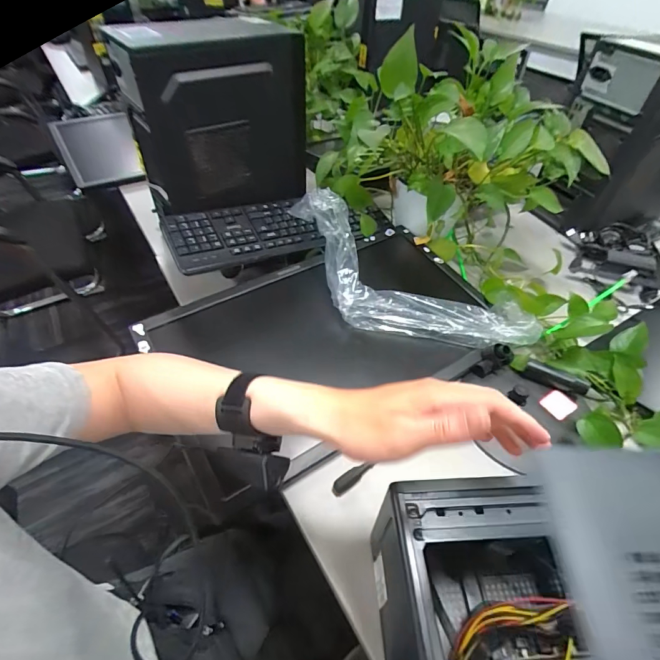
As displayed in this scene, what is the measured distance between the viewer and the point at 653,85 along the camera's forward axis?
717mm

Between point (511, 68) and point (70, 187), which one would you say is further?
point (70, 187)

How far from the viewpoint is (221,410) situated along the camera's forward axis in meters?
0.340

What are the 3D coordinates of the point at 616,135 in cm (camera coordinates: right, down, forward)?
(54.9, -37.3, 74.4)

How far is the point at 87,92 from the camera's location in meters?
1.571

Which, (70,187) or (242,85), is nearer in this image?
(242,85)

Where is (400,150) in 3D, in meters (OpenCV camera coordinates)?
(0.132, -0.334, 0.722)

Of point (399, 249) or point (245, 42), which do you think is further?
point (399, 249)

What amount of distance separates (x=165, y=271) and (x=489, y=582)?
2.375 ft

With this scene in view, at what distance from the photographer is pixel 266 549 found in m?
0.607

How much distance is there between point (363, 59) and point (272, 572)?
4.469 feet

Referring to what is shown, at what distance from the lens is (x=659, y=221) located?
916mm

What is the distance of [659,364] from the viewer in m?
0.914

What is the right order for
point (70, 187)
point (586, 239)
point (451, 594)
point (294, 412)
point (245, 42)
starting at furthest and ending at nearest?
point (70, 187) > point (586, 239) > point (245, 42) > point (451, 594) > point (294, 412)

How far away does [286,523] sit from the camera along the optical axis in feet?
2.219

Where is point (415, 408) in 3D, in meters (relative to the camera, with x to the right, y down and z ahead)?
(0.059, 0.055, 0.270)

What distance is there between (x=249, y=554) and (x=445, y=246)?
63.7 centimetres

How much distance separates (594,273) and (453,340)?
1.306ft

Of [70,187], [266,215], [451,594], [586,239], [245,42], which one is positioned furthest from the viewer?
[70,187]

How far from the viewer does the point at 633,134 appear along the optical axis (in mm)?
727

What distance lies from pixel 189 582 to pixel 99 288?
1.536 m

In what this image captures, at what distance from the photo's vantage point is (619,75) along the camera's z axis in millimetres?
736

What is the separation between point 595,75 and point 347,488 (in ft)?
2.967
